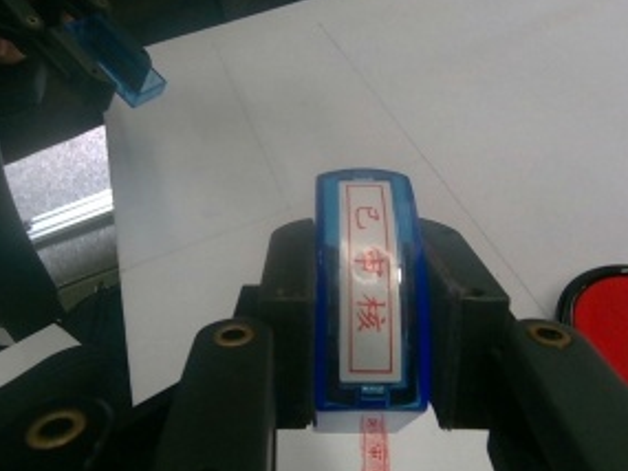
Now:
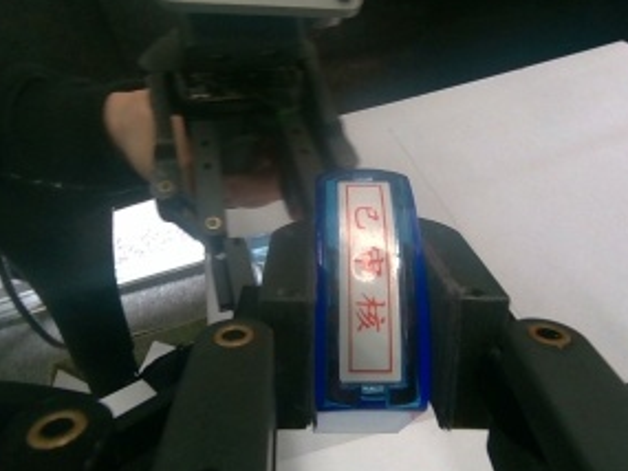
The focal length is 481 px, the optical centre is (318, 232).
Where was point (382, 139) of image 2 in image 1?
[310, 35]
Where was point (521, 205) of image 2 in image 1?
[465, 95]
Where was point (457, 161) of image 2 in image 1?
[394, 53]
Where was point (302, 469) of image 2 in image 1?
hidden
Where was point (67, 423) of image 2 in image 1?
on the gripper
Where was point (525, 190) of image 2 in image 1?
[470, 78]
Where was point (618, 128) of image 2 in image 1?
[567, 7]
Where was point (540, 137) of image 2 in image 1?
[485, 21]
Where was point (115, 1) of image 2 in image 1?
out of view
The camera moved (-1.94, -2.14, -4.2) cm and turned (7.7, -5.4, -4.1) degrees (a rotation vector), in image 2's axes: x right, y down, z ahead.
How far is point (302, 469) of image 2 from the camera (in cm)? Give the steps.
Match in image 1: hidden, so can't triangulate
Estimated depth ~ 25.7 cm
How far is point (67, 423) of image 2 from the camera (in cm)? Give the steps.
Match in image 1: it moves with the camera, so can't triangulate
Estimated depth ~ 5.8 cm
